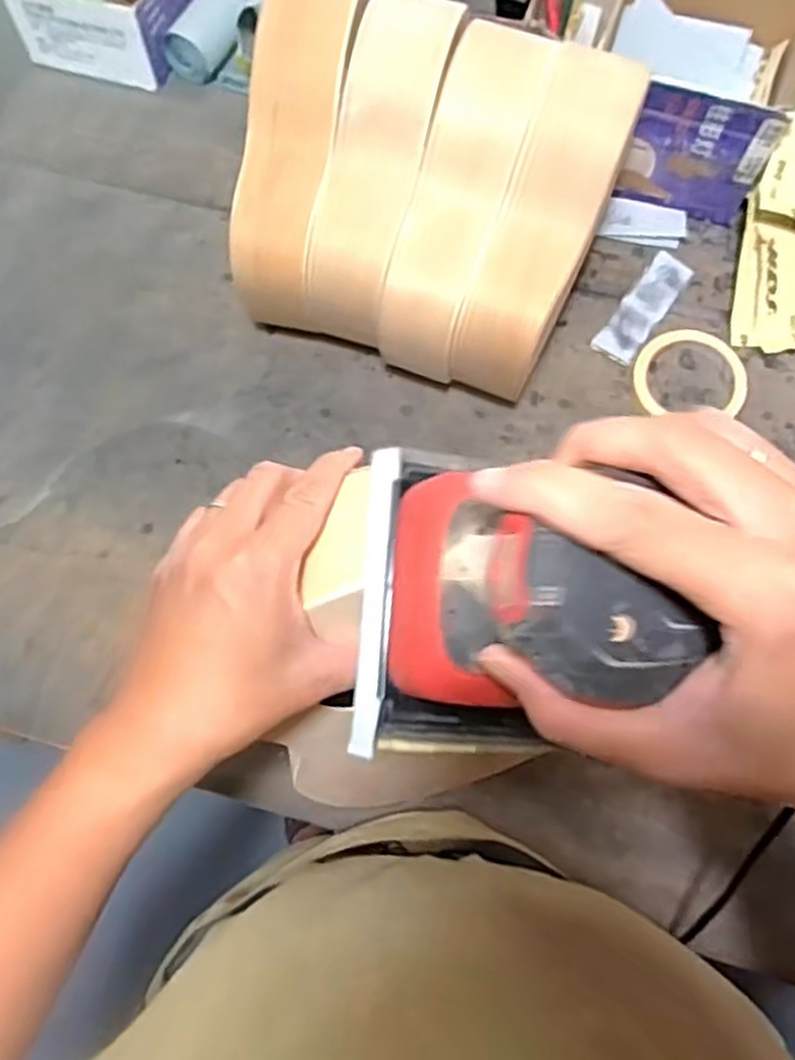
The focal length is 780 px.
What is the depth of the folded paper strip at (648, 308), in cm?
75.1
